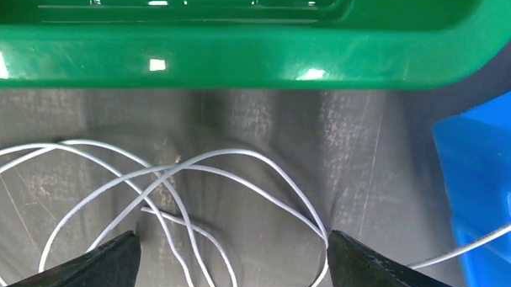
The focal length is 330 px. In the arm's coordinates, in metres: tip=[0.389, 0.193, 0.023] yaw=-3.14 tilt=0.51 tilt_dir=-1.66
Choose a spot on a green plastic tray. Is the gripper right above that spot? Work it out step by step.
Green plastic tray: pixel (203, 38)
Spot straight below the gripper: (232, 233)
Offset right in the picture ~ -0.009 m
Offset up in the picture ~ 0.077 m
Picture right, in the arm's axes = (cos(yaw), sin(yaw)) = (cos(-3.14), sin(-3.14)) = (-1.000, -0.002)
Picture up, in the arm's axes = (-sin(yaw), cos(yaw)) = (0.002, -1.000)
Move = offset right * picture right + offset up * picture up = -0.009 * (-1.000, -0.002) + 0.077 * (0.002, -1.000) = (0.009, -0.077) m
Target = tip + move = (0.389, 0.193) + (0.009, -0.077) = (0.398, 0.116) m
Length of the move = sqrt(0.009**2 + (-0.077)**2) = 0.078 m
Lined up (within 0.02 m)? 0.078 >= 0.02, so no
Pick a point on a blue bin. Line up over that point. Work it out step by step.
Blue bin: pixel (472, 140)
Spot straight below the gripper: (232, 233)
Offset right in the picture ~ 0.072 m
Offset up in the picture ~ 0.052 m
Picture right, in the arm's axes = (cos(yaw), sin(yaw)) = (cos(-3.14), sin(-3.14)) = (-1.000, -0.002)
Picture up, in the arm's axes = (-sin(yaw), cos(yaw)) = (0.002, -1.000)
Move = offset right * picture right + offset up * picture up = 0.072 * (-1.000, -0.002) + 0.052 * (0.002, -1.000) = (-0.072, -0.052) m
Target = tip + move = (0.389, 0.193) + (-0.072, -0.052) = (0.317, 0.141) m
Length of the move = sqrt((-0.072)**2 + (-0.052)**2) = 0.089 m
Lined up already (within 0.02 m)? 0.089 >= 0.02, so no
